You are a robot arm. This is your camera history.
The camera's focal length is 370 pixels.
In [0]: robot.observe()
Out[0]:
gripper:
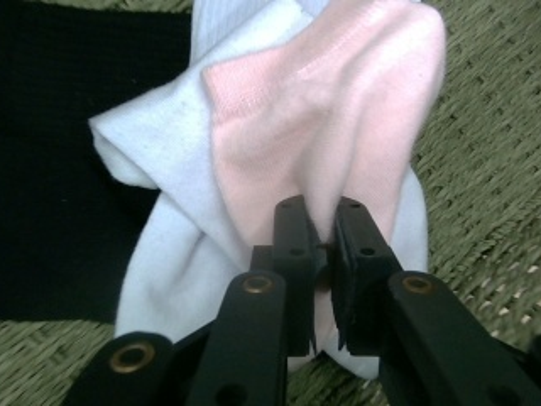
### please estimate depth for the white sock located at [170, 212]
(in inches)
about 5.2 inches

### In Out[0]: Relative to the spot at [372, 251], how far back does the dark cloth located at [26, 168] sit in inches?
about 1.8 inches

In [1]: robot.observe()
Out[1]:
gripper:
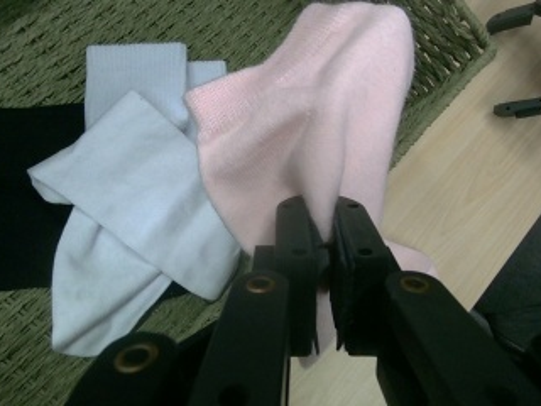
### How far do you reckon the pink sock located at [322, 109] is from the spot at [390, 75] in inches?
about 0.9 inches

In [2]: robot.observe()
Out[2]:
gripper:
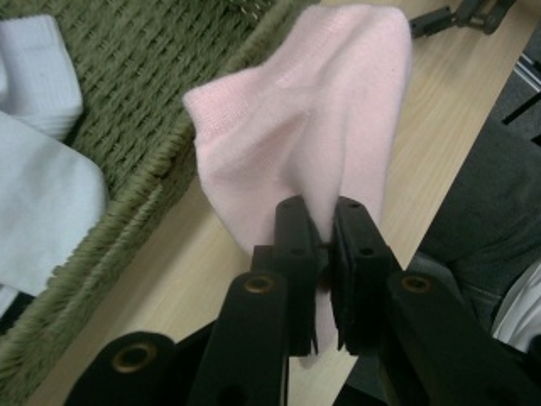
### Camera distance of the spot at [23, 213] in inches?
about 8.1 inches

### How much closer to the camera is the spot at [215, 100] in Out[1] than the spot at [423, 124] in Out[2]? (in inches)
7.7 inches

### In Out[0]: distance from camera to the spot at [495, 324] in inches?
about 5.2 inches

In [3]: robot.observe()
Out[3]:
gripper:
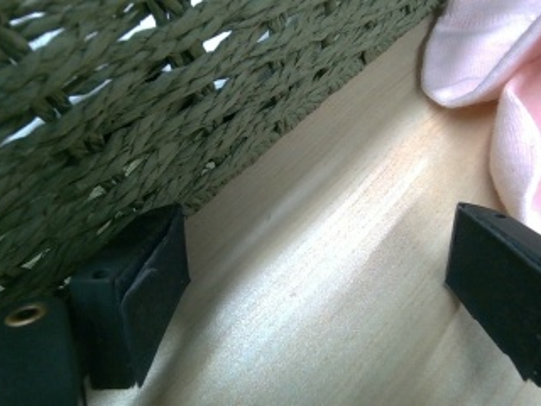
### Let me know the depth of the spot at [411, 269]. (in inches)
about 4.1 inches

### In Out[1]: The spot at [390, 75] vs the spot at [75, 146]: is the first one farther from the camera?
no

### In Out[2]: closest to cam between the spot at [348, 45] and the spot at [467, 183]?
the spot at [348, 45]

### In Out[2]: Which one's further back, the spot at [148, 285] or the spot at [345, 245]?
the spot at [148, 285]

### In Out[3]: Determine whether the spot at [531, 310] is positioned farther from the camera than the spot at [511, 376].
no

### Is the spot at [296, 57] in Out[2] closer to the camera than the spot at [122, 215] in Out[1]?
yes

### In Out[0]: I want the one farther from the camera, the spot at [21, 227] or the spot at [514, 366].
the spot at [21, 227]

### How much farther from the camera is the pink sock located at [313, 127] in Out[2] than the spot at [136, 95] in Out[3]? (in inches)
1.1 inches

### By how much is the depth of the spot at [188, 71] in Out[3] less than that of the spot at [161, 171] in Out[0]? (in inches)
2.0 inches

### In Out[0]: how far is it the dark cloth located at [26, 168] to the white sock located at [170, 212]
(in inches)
about 1.9 inches

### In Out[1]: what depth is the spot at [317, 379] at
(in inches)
about 11.6 inches

